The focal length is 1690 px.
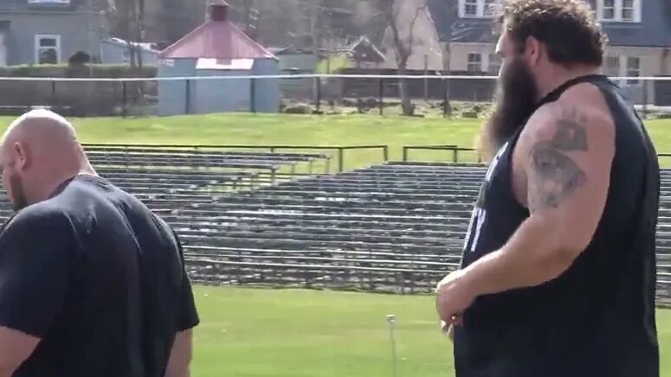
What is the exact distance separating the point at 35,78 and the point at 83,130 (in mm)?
5179

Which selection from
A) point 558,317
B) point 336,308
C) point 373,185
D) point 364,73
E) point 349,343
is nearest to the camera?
point 558,317

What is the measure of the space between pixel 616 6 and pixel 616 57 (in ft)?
9.99

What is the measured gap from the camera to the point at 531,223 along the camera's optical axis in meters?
3.94

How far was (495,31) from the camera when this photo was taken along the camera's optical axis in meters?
4.51

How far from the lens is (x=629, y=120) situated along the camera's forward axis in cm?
418

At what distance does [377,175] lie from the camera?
37935 mm

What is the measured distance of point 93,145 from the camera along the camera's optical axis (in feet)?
157

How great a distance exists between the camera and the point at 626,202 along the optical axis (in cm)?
413

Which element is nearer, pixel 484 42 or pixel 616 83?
pixel 616 83

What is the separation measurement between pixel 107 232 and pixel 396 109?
189 ft

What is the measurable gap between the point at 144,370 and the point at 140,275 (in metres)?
0.26

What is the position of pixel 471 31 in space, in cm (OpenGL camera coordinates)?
(609, 704, -7541)

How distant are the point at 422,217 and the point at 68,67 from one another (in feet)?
110

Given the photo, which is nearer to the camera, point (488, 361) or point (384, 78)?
point (488, 361)

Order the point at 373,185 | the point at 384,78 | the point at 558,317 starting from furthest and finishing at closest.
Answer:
the point at 384,78 > the point at 373,185 > the point at 558,317

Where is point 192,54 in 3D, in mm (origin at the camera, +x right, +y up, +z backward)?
(-5730, 5366, -67580)

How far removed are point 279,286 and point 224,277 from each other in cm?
111

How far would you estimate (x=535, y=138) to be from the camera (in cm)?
408

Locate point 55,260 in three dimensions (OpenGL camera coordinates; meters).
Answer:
(-0.71, -0.18, -4.26)

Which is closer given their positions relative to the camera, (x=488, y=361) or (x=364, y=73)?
(x=488, y=361)

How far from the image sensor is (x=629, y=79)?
51131 mm

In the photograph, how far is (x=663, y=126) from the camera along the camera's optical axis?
5302 centimetres
